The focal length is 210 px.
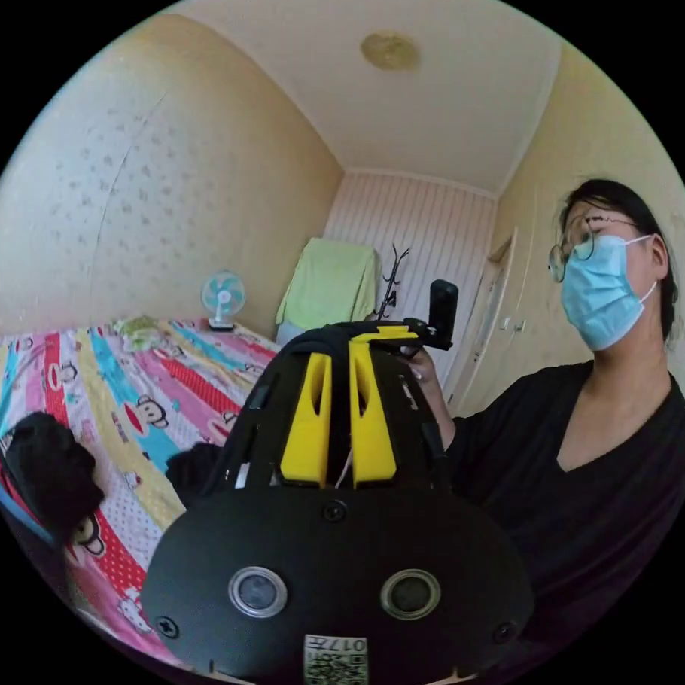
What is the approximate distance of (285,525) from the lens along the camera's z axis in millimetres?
41

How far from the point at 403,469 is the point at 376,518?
0.021m

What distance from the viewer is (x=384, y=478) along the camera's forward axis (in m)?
0.059

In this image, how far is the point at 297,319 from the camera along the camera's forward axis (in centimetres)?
223.1

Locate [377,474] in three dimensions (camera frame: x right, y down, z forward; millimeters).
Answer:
(11, 43, 60)

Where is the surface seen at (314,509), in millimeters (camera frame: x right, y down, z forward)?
(-8, 44, 45)

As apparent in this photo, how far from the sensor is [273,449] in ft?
0.216

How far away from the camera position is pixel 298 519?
4.3cm

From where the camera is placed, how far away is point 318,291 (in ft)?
7.168

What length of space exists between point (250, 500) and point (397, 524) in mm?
40

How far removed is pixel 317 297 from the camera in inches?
86.02

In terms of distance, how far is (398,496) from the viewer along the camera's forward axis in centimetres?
4.8

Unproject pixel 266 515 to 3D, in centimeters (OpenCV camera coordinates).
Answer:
(-2.1, 4.6, 4.3)

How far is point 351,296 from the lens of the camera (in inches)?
83.18
